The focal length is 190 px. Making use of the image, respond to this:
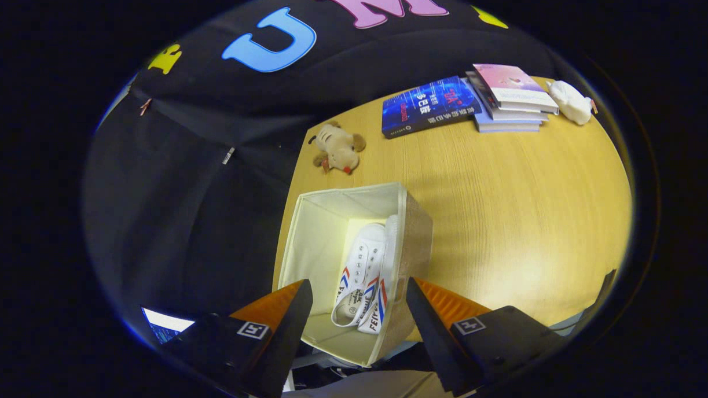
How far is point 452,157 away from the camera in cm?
36.9

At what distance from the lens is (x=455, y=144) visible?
0.38 meters

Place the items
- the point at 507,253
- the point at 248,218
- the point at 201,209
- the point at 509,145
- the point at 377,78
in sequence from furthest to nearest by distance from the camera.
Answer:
1. the point at 248,218
2. the point at 201,209
3. the point at 377,78
4. the point at 509,145
5. the point at 507,253

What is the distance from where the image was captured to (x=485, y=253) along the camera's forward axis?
0.850 ft

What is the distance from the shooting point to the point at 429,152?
0.41 metres

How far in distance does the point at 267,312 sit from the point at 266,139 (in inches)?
41.04

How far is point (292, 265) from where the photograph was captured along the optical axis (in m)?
0.31

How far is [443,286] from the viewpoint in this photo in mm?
281

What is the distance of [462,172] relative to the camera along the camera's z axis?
13.55 inches

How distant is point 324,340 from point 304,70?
34.64 inches

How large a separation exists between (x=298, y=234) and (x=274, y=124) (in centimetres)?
77.7

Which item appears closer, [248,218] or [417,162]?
[417,162]

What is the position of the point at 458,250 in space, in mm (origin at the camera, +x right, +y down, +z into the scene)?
(188, 105, 293)

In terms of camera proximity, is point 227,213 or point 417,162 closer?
point 417,162

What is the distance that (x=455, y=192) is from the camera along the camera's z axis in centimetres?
33.9

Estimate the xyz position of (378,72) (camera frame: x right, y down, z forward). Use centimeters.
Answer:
(8.5, -53.3, 54.1)

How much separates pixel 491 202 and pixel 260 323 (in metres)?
0.38

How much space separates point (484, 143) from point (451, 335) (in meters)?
0.43

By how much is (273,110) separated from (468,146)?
81.3 cm

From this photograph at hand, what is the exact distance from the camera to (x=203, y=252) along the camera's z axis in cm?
65.3

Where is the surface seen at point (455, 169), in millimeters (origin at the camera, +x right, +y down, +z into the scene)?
(213, -74, 356)

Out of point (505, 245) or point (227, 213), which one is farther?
point (227, 213)

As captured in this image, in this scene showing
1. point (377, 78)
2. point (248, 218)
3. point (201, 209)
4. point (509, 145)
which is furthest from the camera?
point (248, 218)
